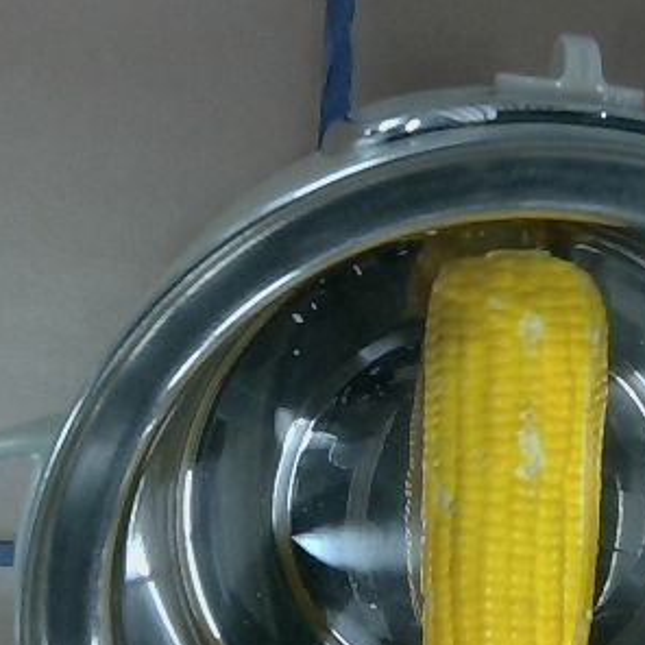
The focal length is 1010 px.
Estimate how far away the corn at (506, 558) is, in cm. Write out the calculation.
Physical size ~ 4.5 cm
Edges: (424, 555), (594, 563)
Size in the image = sqrt((594 - 424)**2 + (563 - 555)**2) = 170 px
Distance = focal length * physical size / size in the image = 1010 * 4.5 / 170 = 26.7 cm
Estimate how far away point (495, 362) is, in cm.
26.4
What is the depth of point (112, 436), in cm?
23.2
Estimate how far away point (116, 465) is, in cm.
23.5
